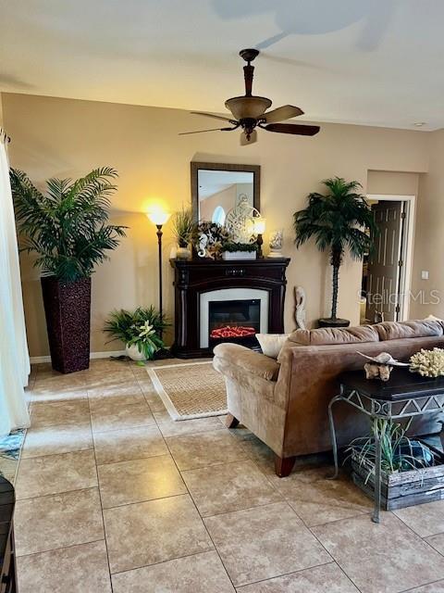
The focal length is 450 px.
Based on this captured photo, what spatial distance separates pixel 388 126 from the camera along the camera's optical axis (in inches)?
249

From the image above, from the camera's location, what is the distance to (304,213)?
20.0 feet

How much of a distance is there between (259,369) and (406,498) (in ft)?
3.67

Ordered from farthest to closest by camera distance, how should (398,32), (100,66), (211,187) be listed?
1. (211,187)
2. (100,66)
3. (398,32)

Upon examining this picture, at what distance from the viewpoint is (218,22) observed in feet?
10.2

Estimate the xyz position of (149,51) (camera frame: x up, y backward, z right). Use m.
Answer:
(2.00, -3.64, -0.59)

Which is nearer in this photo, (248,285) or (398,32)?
(398,32)

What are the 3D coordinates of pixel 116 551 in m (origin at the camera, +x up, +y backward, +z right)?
(-1.24, -2.16, -0.51)

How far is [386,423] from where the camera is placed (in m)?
2.45

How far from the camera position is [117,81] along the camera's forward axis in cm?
441

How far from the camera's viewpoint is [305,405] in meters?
2.73

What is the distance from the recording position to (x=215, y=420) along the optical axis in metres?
3.69

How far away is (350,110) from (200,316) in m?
3.15

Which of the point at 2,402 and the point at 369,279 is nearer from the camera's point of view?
the point at 2,402

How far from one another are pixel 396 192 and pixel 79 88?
15.5 ft

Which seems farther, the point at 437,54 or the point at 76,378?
the point at 76,378

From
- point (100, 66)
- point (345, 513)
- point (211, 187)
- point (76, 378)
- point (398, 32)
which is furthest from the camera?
point (211, 187)

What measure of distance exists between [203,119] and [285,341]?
11.8 ft

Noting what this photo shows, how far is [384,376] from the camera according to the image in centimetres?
250

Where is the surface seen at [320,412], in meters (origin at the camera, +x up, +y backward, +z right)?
(-0.73, -2.79, 0.62)

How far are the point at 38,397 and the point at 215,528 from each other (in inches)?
98.8

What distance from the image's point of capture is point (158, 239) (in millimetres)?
5512

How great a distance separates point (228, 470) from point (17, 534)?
1.27 metres
